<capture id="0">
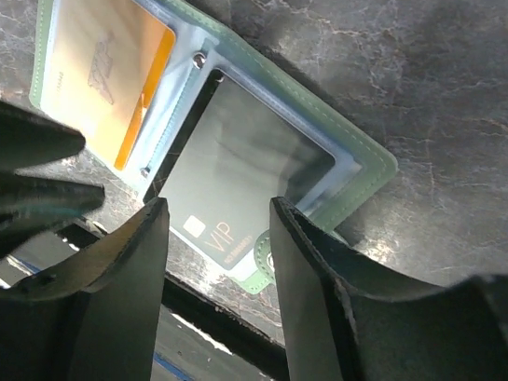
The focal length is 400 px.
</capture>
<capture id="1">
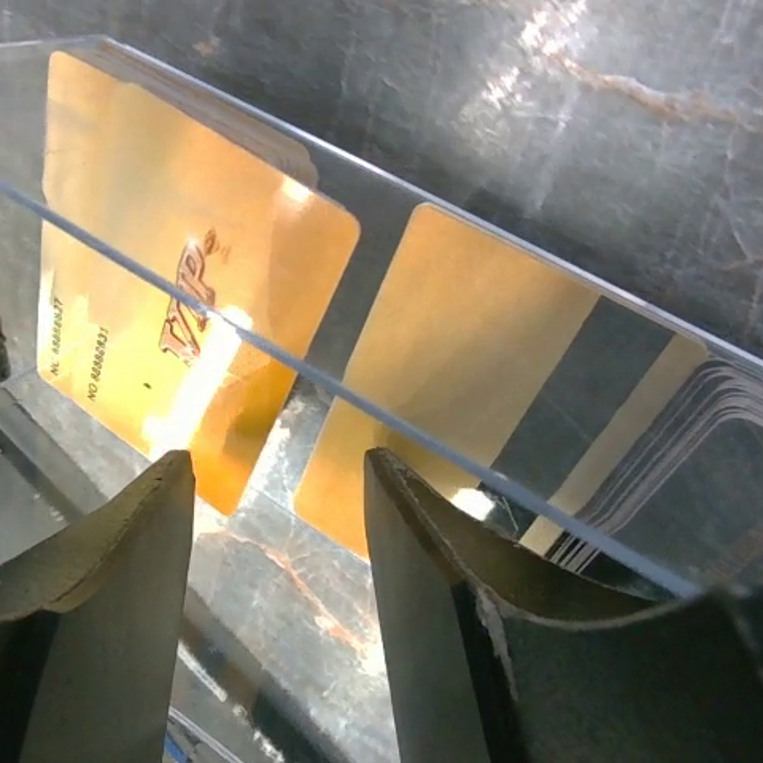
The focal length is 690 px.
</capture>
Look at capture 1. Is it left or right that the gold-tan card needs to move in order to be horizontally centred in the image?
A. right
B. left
A
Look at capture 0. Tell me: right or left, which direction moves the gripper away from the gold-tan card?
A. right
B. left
A
